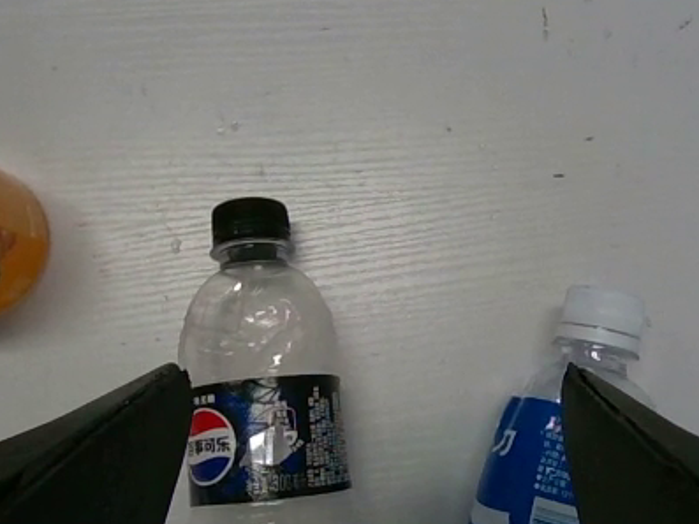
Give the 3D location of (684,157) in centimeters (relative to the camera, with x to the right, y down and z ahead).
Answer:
(14.8, -4.7, 29.7)

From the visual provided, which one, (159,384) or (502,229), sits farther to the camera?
(502,229)

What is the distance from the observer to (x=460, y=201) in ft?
0.97

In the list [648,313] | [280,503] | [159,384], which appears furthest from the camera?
[648,313]

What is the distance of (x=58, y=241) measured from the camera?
29.6cm

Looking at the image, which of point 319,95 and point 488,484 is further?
point 319,95

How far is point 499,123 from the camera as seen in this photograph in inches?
11.83

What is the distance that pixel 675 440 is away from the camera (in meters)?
0.10

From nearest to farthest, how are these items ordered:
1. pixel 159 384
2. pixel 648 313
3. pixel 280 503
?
1. pixel 159 384
2. pixel 280 503
3. pixel 648 313

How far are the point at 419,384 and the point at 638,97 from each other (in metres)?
0.16

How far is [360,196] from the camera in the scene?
0.30m

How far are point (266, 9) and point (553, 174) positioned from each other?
0.14m

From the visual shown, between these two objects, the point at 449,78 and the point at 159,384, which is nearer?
the point at 159,384

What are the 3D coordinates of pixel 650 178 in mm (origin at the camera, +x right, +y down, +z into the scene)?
(132, -37, 296)

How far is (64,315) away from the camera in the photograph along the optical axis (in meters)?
0.29

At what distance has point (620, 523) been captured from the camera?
0.10m

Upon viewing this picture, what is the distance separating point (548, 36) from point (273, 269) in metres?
0.16

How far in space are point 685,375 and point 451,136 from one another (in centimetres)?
14.5

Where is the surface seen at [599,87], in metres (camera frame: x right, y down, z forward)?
(0.111, -0.078, 0.302)

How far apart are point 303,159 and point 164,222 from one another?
0.210 ft

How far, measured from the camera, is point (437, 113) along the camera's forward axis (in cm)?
30.1

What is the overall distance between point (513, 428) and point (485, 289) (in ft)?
0.23

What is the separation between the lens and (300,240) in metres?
0.29
